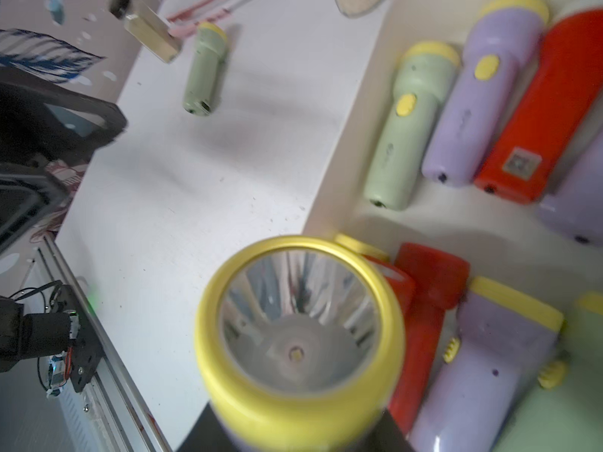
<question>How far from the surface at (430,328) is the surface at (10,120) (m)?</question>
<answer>Estimated: 0.308 meters.</answer>
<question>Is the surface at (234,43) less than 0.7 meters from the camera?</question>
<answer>Yes.</answer>
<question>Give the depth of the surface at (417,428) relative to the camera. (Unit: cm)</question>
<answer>The depth is 16.0 centimeters.</answer>
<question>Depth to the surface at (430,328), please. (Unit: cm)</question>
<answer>Its depth is about 16.6 centimeters.</answer>
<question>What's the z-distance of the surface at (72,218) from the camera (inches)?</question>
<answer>About 21.7 inches from the camera.</answer>
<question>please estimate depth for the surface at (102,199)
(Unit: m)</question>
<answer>Roughly 0.498 meters from the viewpoint.</answer>
